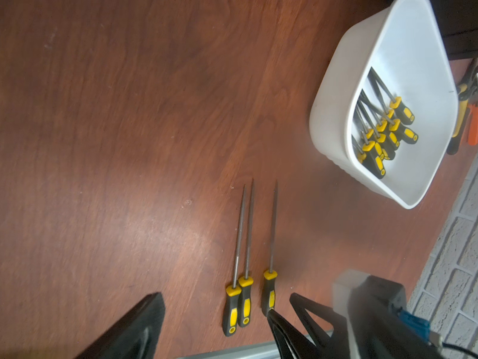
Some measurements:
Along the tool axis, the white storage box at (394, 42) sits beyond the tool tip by 22.7 cm.
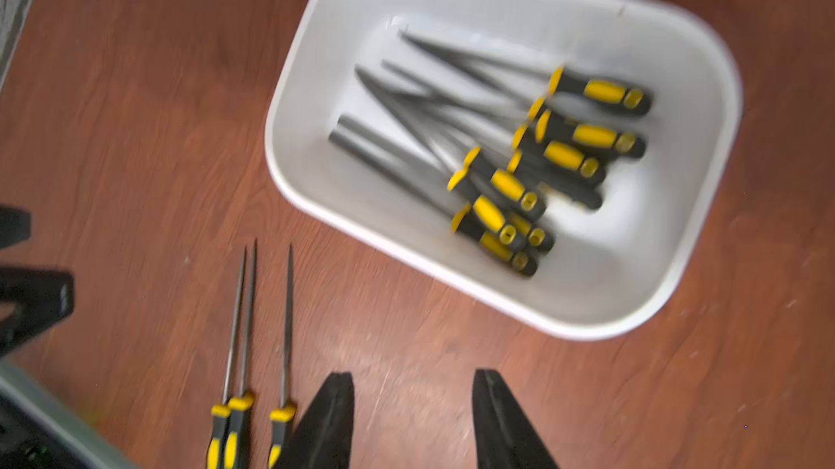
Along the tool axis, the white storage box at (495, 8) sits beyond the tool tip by 19.7 cm.
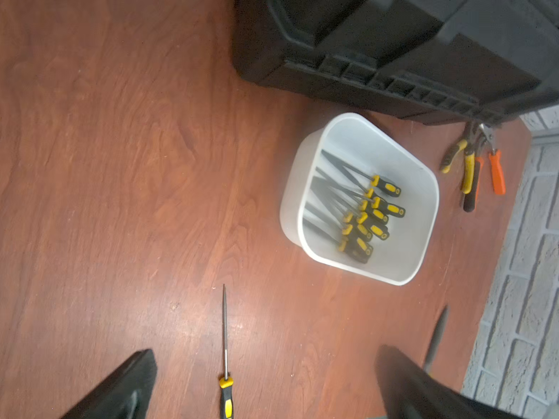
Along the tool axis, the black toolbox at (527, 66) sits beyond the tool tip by 20.1 cm.
